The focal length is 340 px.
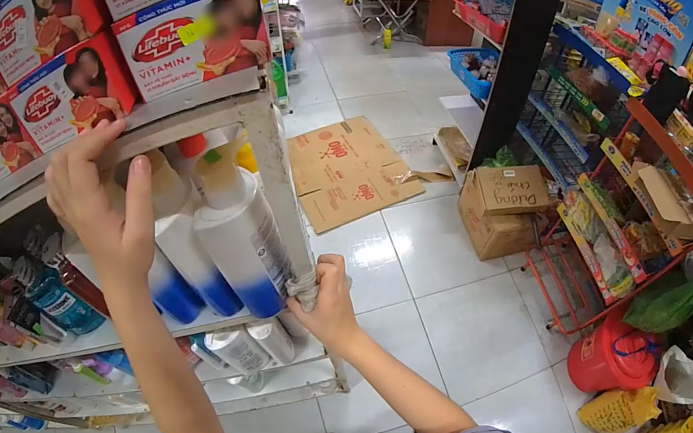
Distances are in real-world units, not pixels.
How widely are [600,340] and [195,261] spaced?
1.320m

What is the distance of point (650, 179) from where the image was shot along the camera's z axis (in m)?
0.638

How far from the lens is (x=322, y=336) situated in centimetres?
36.0

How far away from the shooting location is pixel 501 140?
144.5 centimetres

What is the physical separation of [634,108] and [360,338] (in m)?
1.023

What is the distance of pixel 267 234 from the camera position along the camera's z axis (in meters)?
0.321

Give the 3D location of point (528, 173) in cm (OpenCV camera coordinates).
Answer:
(78.3, -20.8, 131.5)

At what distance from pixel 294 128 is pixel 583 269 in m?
1.830

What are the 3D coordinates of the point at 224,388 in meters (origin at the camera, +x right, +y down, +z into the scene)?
(-0.350, 0.467, 0.810)

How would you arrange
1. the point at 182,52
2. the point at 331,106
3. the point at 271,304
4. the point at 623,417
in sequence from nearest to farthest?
1. the point at 182,52
2. the point at 271,304
3. the point at 623,417
4. the point at 331,106

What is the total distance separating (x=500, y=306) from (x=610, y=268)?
0.549m

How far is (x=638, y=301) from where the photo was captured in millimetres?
821

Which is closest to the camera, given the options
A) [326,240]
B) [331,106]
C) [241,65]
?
[241,65]

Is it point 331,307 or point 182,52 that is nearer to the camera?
point 182,52

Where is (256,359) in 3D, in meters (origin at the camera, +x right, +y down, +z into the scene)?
(-0.181, 0.276, 0.608)

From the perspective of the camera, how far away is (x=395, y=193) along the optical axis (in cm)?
172.2

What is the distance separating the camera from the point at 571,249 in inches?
55.43

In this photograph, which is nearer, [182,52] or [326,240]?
[182,52]

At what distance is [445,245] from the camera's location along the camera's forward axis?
1554 mm

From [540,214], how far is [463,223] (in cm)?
39.2

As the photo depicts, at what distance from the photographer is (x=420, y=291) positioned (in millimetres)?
1409

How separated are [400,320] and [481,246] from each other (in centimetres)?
50.7

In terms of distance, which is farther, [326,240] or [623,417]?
[326,240]
